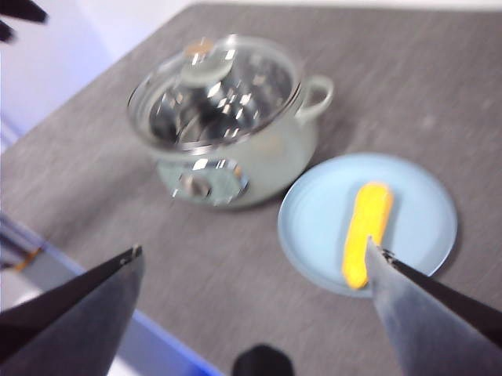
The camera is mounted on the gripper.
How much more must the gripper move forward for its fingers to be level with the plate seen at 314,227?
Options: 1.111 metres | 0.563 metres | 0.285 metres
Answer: 0.285 metres
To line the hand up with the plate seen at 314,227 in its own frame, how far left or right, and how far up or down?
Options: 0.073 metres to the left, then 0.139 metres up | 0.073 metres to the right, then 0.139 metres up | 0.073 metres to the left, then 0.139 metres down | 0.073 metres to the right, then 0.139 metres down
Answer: 0.073 metres to the right, then 0.139 metres down
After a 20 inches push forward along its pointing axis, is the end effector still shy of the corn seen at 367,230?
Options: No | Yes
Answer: No
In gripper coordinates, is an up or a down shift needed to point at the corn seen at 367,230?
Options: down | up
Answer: down
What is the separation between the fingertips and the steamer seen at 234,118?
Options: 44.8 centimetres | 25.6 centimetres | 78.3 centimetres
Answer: 44.8 centimetres
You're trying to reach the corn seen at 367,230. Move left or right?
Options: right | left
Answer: right
